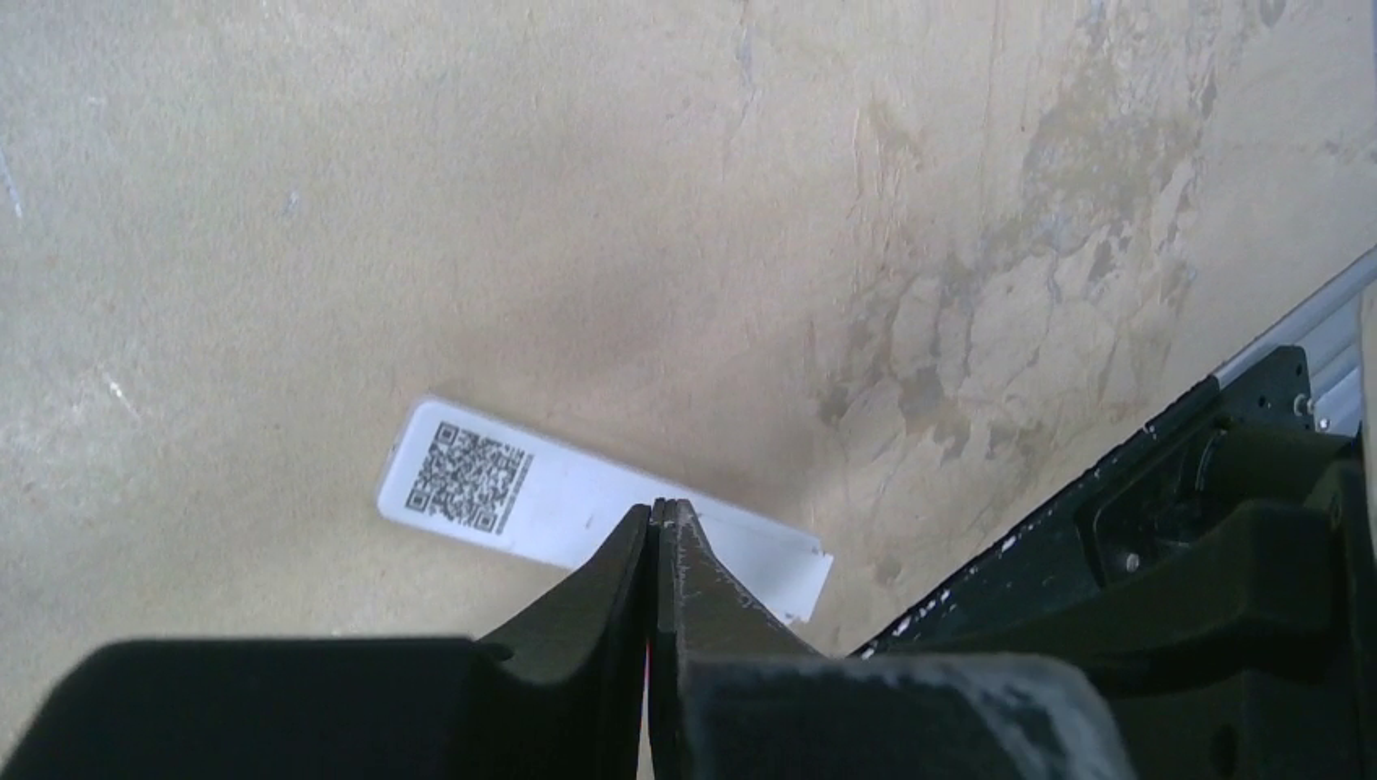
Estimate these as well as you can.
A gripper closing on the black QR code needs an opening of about 3 cm.
